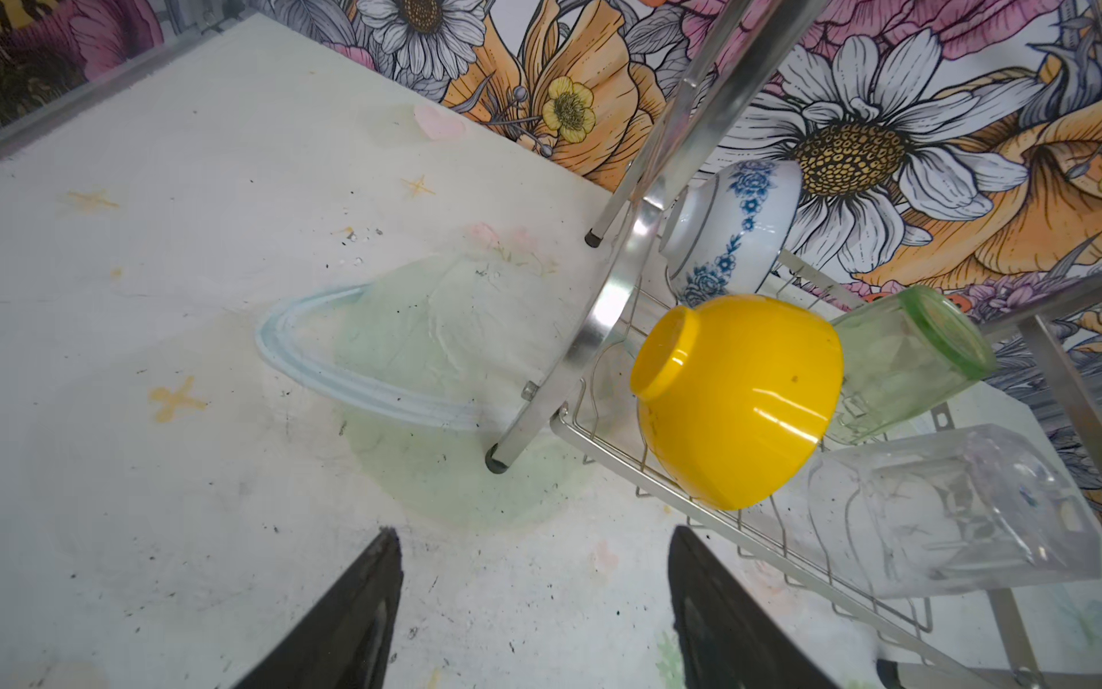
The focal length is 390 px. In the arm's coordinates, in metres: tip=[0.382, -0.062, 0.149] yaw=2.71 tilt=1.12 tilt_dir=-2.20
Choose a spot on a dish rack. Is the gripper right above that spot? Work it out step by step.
Dish rack: pixel (786, 24)
Spot straight below the gripper: (436, 593)
Gap right in the picture ≈ 0.059 m
Gap up in the picture ≈ 0.137 m
Picture right, in the arm's axes = (cos(yaw), sin(yaw)) = (cos(2.71), sin(2.71)) = (-0.908, 0.418)
Picture up, in the arm's axes = (-sin(yaw), cos(yaw)) = (-0.418, -0.908)
Move = gap right × picture right + gap up × picture up = 0.059 × (-0.908, 0.418) + 0.137 × (-0.418, -0.908) = (-0.111, -0.100) m
Goal = tip + move = (0.382, -0.062) + (-0.111, -0.100) = (0.271, -0.162) m
Distance to move = √((-0.111)² + (-0.100)²) = 0.149 m
Lined up (within 0.02 m)? 0.149 ≥ 0.02, so no
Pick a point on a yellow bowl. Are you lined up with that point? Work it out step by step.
Yellow bowl: pixel (736, 374)
Spot straight below the gripper: (436, 593)
Gap right in the picture ≈ 0.103 m
Gap up in the picture ≈ 0.071 m
Picture right, in the arm's axes = (cos(yaw), sin(yaw)) = (cos(2.71), sin(2.71)) = (-0.908, 0.418)
Picture up, in the arm's axes = (-sin(yaw), cos(yaw)) = (-0.418, -0.908)
Move = gap right × picture right + gap up × picture up = 0.103 × (-0.908, 0.418) + 0.071 × (-0.418, -0.908) = (-0.123, -0.021) m
Goal = tip + move = (0.382, -0.062) + (-0.123, -0.021) = (0.259, -0.083) m
Distance to move = √((-0.123)² + (-0.021)²) = 0.125 m
Lined up (within 0.02 m)? 0.125 ≥ 0.02, so no
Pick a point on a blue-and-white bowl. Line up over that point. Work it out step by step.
Blue-and-white bowl: pixel (729, 225)
Spot straight below the gripper: (436, 593)
Gap right in the picture ≈ 0.133 m
Gap up in the picture ≈ 0.173 m
Picture right, in the arm's axes = (cos(yaw), sin(yaw)) = (cos(2.71), sin(2.71)) = (-0.908, 0.418)
Picture up, in the arm's axes = (-sin(yaw), cos(yaw)) = (-0.418, -0.908)
Move = gap right × picture right + gap up × picture up = 0.133 × (-0.908, 0.418) + 0.173 × (-0.418, -0.908) = (-0.193, -0.101) m
Goal = tip + move = (0.382, -0.062) + (-0.193, -0.101) = (0.189, -0.163) m
Distance to move = √((-0.193)² + (-0.101)²) = 0.218 m
Already lined up (within 0.02 m)? 0.218 ≥ 0.02, so no
